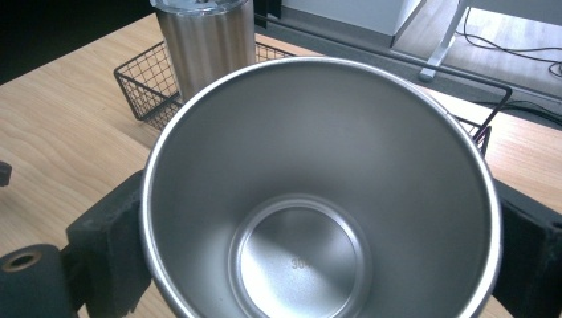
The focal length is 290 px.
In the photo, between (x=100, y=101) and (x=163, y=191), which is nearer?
(x=163, y=191)

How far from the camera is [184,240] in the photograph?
0.080 metres

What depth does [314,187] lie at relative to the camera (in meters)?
0.113

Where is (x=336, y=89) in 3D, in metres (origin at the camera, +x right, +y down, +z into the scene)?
(0.017, -0.021, 0.088)

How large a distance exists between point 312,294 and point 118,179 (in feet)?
0.981

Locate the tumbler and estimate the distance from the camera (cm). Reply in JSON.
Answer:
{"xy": [204, 40], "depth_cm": 24.6}

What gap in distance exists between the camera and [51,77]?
455 millimetres

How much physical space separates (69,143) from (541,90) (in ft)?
6.303

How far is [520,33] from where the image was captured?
5.848ft

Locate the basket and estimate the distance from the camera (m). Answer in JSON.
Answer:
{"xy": [142, 85], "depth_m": 0.300}

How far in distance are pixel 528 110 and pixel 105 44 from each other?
1685mm

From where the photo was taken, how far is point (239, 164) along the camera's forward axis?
0.097 m

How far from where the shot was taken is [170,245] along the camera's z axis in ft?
0.234

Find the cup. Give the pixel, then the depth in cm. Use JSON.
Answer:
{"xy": [318, 199], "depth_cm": 11.6}

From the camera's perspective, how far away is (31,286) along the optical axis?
4.9cm

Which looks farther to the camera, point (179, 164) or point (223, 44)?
point (223, 44)

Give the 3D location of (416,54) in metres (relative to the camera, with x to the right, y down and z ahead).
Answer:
(0.767, -0.584, 1.612)

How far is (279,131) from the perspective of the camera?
0.097m

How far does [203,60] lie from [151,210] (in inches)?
8.75

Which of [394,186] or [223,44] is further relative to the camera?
[223,44]
